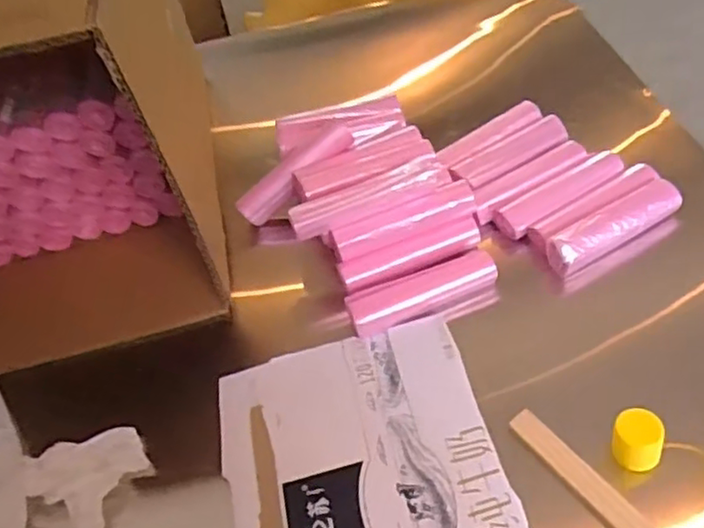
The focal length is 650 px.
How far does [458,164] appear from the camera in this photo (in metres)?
0.59

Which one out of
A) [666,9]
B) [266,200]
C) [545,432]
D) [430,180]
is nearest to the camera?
[545,432]

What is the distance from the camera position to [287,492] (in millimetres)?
438

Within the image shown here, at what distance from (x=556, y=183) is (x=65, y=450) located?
17.69 inches

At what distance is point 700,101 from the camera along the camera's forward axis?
1.58 m

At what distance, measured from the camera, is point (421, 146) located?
592 millimetres

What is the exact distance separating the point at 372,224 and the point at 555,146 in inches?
7.89

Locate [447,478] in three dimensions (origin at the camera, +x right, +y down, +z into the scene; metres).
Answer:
(0.063, 0.141, 0.424)

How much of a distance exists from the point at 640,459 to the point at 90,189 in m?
0.51

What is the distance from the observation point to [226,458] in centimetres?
46.0

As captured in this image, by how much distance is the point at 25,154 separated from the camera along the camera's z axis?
569mm

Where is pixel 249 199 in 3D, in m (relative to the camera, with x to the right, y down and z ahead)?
(-0.093, -0.059, 0.601)

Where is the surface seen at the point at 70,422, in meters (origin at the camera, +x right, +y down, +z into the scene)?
(-0.237, 0.134, 0.566)

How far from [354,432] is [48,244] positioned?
37.3cm

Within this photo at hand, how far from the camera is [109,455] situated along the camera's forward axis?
47.7 centimetres

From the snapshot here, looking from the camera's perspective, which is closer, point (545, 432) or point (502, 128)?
point (545, 432)

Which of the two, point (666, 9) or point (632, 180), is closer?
point (632, 180)

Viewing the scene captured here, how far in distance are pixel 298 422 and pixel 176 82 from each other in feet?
1.23

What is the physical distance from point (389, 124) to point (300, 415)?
0.29 meters

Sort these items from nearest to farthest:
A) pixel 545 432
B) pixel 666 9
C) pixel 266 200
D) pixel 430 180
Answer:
pixel 545 432 → pixel 430 180 → pixel 266 200 → pixel 666 9

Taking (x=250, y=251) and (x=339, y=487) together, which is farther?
(x=250, y=251)

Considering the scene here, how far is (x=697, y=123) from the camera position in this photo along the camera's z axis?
1573 millimetres

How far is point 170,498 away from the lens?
1.622ft
